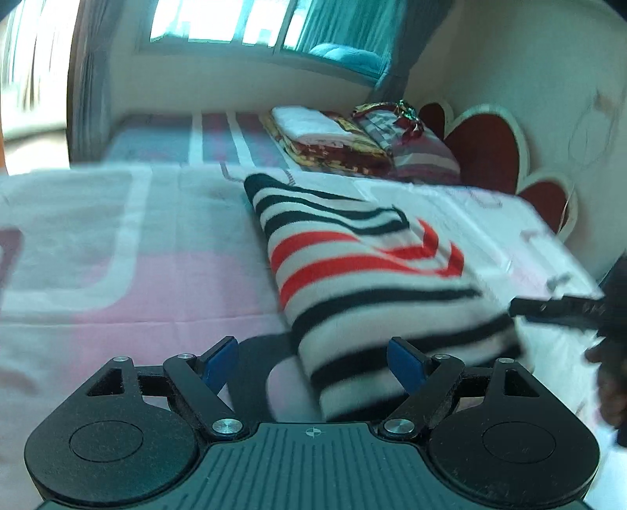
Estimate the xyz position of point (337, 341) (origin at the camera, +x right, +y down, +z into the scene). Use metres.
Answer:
(0.015, 0.045, 0.184)

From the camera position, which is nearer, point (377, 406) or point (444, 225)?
point (377, 406)

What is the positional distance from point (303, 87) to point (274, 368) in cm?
190.4

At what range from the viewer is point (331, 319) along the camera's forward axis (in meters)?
0.19

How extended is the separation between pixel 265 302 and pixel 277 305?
11 millimetres

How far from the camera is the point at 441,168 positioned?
4.690ft

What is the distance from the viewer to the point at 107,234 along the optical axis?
24.0 cm

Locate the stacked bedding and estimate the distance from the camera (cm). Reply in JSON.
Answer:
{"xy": [333, 141], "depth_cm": 121.2}

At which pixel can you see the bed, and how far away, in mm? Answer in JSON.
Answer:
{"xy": [137, 274], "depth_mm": 221}

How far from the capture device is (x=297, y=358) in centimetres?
21.4

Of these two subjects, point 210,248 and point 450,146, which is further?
point 450,146

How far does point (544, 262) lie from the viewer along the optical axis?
1.755 feet

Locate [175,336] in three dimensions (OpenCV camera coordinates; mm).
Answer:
(-103, 47, 196)

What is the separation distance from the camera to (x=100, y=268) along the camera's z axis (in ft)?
0.69

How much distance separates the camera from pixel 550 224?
1149 millimetres

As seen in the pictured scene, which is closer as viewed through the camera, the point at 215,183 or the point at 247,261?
the point at 247,261

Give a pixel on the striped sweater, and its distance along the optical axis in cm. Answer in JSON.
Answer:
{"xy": [364, 283], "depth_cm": 21.5}

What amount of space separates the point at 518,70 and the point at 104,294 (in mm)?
2130

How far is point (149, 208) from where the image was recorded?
28.7cm

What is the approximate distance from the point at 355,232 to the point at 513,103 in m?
1.80
